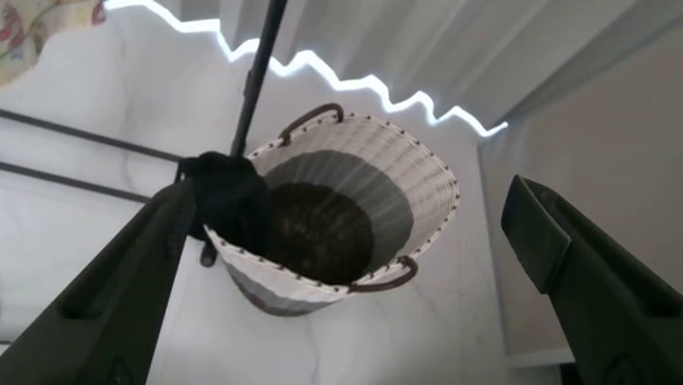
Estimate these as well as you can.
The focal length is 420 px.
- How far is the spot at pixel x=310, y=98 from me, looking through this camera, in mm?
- Approximately 1404 mm.
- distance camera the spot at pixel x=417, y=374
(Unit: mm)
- Approximately 1145 mm.
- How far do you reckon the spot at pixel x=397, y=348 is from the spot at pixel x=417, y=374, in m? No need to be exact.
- Approximately 0.09 m.
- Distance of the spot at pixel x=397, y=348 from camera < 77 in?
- Yes.
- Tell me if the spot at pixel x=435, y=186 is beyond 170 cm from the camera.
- No.
